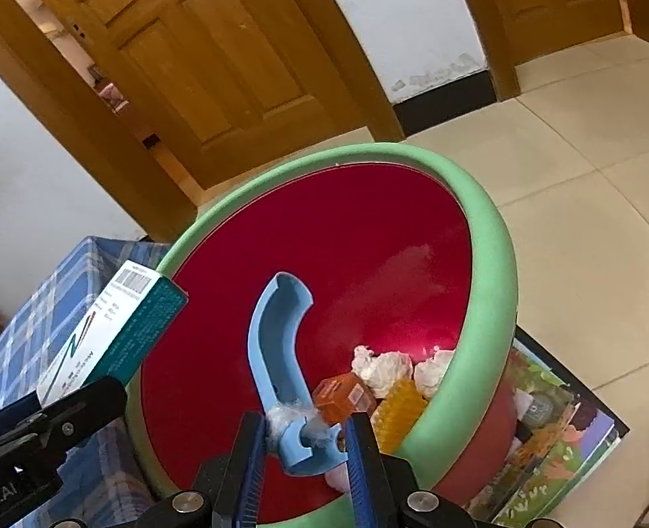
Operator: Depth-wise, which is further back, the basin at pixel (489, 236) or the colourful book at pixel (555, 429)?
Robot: The colourful book.
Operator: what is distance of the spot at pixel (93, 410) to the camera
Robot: 13.5 cm.
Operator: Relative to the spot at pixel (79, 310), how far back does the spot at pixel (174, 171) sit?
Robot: 142.9 cm.
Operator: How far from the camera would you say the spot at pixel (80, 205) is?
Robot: 132.2 cm.
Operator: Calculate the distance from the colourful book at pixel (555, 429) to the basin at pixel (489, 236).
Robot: 27.5 cm.
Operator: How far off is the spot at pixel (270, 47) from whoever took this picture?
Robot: 127.2 cm.
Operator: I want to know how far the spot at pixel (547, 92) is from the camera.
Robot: 114.0 cm.
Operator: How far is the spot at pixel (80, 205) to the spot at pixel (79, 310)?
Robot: 127.3 cm.
